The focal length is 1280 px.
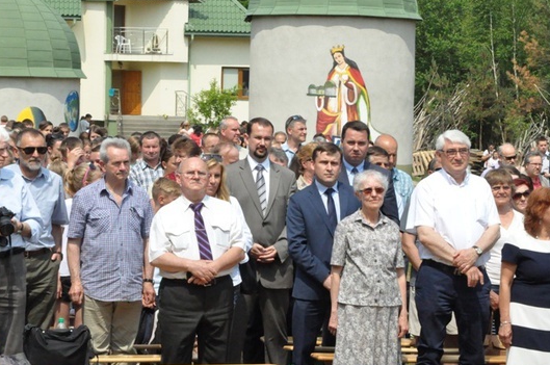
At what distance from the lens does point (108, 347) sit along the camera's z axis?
9851 mm

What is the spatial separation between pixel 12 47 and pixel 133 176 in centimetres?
2535

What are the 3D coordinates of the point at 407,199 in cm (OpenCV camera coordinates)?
(120, 15, 1163)

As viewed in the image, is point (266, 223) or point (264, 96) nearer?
point (266, 223)

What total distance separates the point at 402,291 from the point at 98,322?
2.41 metres

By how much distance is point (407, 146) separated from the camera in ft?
109

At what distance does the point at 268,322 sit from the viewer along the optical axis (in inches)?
405

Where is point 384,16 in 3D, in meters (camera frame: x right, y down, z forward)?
(2.72, -4.15, 32.01)

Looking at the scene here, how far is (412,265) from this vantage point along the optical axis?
31.9 ft

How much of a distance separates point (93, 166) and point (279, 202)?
2128mm

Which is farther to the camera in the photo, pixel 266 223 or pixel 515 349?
pixel 266 223

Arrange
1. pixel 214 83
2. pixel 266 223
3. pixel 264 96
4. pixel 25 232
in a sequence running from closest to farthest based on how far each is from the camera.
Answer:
pixel 25 232, pixel 266 223, pixel 264 96, pixel 214 83

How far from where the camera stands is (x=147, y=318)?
11008 mm

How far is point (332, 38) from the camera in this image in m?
31.7

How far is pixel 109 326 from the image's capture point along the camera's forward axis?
988cm

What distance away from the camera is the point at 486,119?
187ft

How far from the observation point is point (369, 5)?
31986mm

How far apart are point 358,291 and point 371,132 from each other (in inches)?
925

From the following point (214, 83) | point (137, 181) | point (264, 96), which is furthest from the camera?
point (214, 83)

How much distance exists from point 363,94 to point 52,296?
22.6 m

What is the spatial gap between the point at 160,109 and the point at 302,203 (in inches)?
1735

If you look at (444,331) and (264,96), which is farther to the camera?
(264,96)

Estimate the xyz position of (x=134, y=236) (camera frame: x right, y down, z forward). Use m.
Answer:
(-1.08, 0.41, 9.83)
